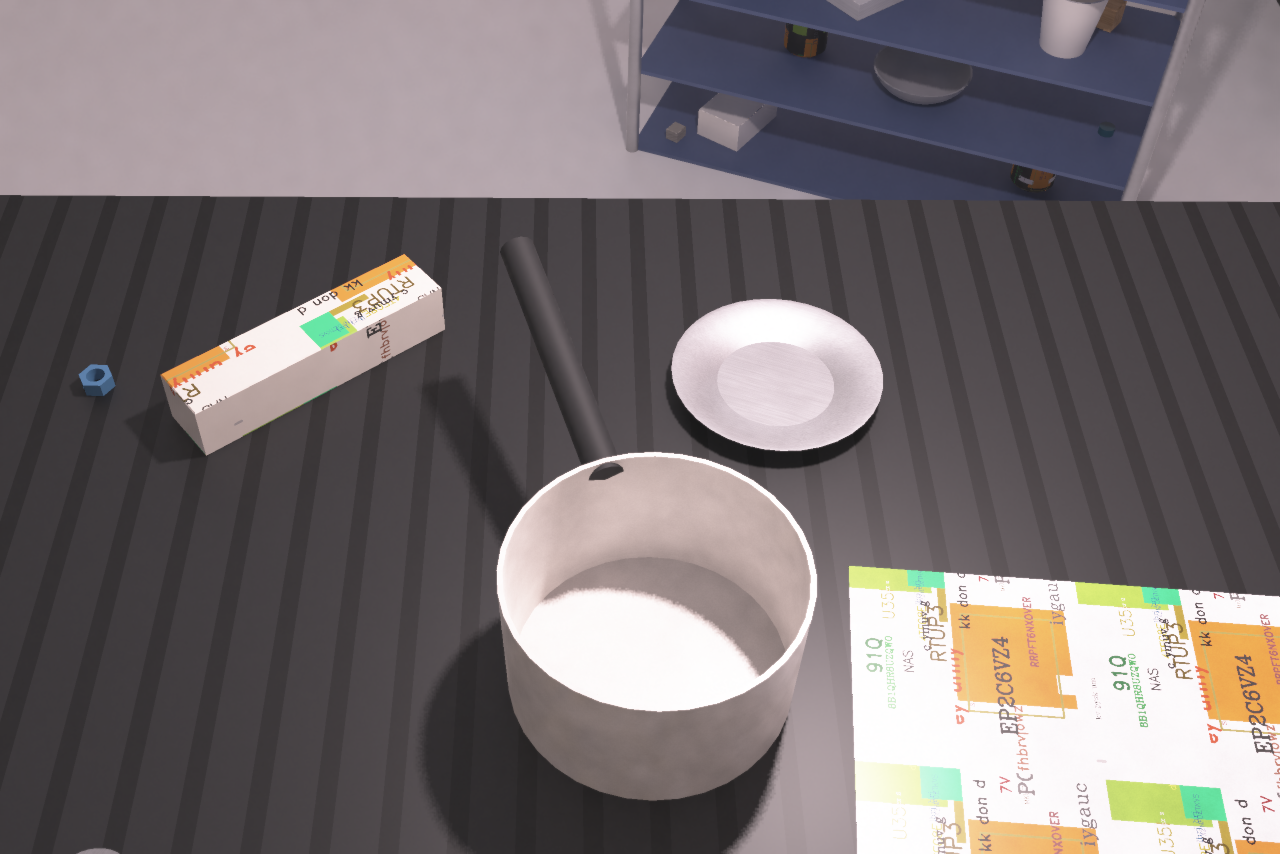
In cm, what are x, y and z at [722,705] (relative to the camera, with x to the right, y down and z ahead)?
(4.1, 13.9, 75.3)

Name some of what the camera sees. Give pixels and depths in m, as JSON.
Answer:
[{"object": "plate", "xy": [777, 374], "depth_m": 1.031}, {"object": "pot", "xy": [645, 599], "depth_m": 0.901}]

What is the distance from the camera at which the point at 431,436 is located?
98.9 cm

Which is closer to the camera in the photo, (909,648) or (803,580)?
(803,580)

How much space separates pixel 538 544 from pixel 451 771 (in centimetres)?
13.4

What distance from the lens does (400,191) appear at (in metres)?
2.26

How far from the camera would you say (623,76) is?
8.112ft

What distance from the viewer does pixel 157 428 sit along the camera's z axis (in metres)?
0.99

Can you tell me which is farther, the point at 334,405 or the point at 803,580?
the point at 334,405

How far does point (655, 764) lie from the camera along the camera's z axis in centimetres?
78.6

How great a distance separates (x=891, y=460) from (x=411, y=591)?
1.055ft

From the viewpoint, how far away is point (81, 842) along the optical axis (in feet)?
2.60

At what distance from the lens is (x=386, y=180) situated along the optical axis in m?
2.27

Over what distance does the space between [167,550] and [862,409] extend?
45.0cm

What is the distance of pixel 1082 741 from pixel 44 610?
0.60 metres

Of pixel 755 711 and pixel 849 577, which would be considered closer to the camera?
pixel 755 711

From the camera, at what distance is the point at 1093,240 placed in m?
1.14

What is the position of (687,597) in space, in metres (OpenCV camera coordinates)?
(0.028, 0.102, 0.903)
